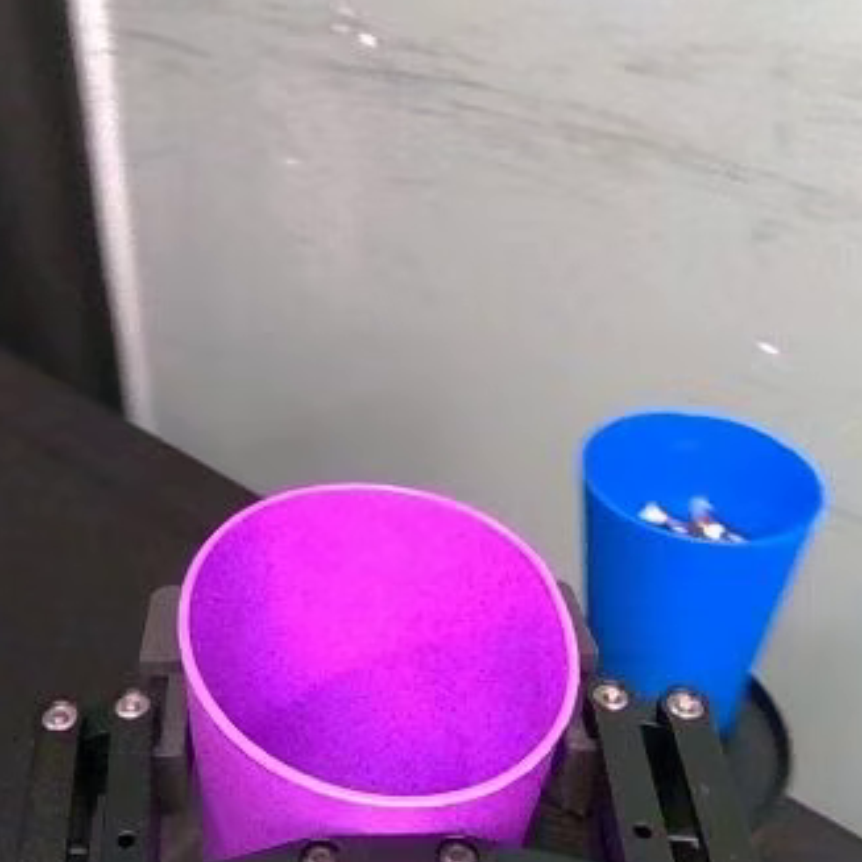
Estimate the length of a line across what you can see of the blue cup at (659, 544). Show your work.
Actual size ≈ 5.5 cm
Endpoints: (584, 511), (782, 598)
Size in the image = √((782 − 584)² + (598 − 511)²) = 216 px
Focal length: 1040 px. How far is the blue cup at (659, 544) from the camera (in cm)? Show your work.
Distance = focal length × actual size / size in the image = 1040 × 5.5 / 216 = 26.5 cm
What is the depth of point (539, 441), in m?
0.764
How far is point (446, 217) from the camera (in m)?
0.756
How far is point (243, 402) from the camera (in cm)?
102.1
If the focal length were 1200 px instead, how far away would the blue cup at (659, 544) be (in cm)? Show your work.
Distance = focal length × actual size / size in the image = 1200 × 5.5 / 216 = 30.6 cm
